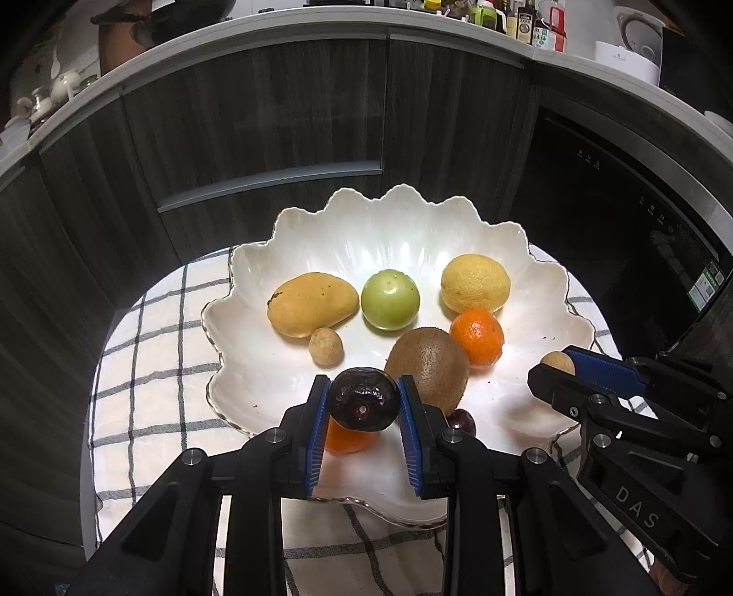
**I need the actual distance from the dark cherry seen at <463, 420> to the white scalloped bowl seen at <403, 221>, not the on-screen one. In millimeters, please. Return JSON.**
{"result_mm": 203}

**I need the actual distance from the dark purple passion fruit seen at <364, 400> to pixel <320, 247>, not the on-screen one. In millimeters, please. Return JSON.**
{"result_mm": 192}

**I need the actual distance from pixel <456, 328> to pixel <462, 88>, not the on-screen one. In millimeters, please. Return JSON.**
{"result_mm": 624}

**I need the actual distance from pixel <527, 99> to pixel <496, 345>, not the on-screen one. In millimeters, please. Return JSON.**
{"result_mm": 734}

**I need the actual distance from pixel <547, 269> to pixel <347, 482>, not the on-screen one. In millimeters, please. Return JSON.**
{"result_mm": 232}

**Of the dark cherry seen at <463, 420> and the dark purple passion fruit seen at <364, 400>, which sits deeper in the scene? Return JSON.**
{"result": "dark cherry"}

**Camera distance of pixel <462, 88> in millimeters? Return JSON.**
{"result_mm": 476}

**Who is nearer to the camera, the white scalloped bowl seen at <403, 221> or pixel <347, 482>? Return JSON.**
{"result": "pixel <347, 482>"}

